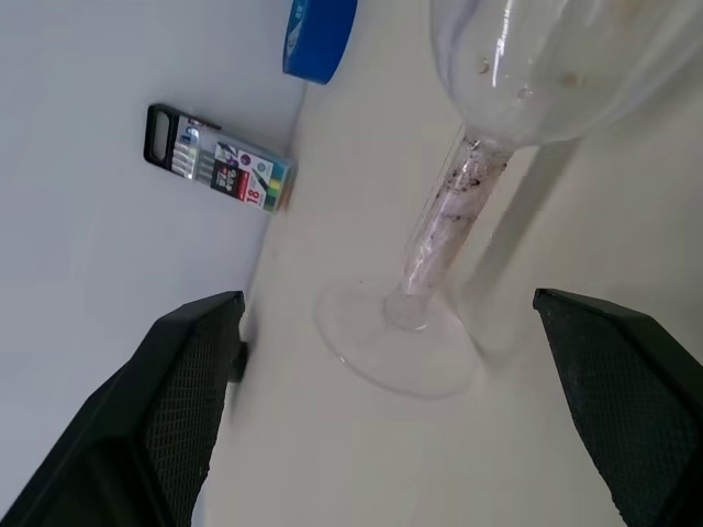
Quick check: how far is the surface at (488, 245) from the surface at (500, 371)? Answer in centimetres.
5.0 cm
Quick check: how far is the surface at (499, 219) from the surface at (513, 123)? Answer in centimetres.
6.0 cm
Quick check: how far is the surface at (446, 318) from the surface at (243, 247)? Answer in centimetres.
51.4 cm
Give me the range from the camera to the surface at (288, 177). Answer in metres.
0.531 m
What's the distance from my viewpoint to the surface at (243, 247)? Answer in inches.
26.0 in
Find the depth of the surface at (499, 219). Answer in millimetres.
170 mm
